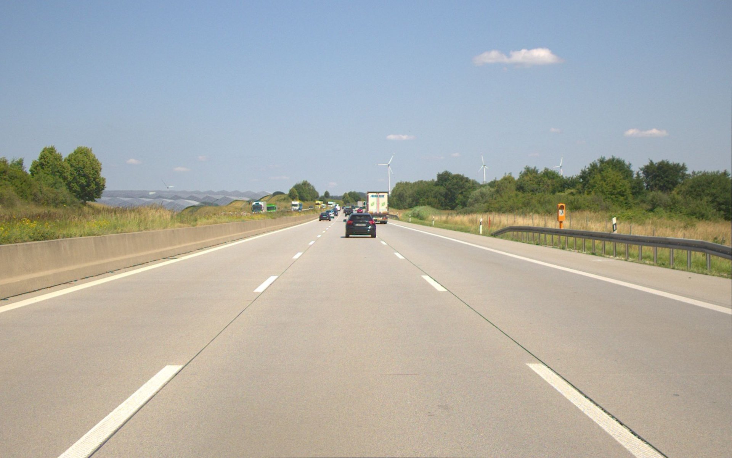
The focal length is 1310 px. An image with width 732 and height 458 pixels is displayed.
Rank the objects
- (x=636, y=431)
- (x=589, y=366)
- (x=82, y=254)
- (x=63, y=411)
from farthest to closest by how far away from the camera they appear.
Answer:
(x=82, y=254) > (x=589, y=366) > (x=63, y=411) > (x=636, y=431)

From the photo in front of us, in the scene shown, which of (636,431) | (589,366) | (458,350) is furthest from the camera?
(458,350)

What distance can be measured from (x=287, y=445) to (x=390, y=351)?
5.68 m

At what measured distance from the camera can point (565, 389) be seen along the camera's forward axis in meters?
11.0

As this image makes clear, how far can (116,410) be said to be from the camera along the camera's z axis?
32.2ft

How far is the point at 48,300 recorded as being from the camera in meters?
21.3

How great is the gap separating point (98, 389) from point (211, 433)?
95.6 inches

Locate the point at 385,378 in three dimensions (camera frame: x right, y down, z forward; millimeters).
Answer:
(197, 1369, 11684)

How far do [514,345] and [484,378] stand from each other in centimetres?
282

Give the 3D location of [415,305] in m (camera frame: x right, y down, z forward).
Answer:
(0.83, 1.28, 20.86)

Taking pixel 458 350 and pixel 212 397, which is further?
pixel 458 350

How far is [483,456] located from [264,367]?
4.64 m

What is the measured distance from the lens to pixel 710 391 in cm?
1105

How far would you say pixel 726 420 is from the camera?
31.2 ft

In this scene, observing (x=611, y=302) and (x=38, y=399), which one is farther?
(x=611, y=302)

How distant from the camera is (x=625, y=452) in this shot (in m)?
8.16

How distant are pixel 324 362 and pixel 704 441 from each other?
16.6 ft

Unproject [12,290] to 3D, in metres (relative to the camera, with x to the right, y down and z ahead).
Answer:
(-5.96, 1.11, 22.17)

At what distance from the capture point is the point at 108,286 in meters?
25.1

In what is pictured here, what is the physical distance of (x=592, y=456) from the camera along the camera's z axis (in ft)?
26.4

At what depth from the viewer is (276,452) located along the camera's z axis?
816 centimetres

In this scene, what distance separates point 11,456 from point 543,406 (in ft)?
13.7

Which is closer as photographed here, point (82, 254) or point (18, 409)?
point (18, 409)
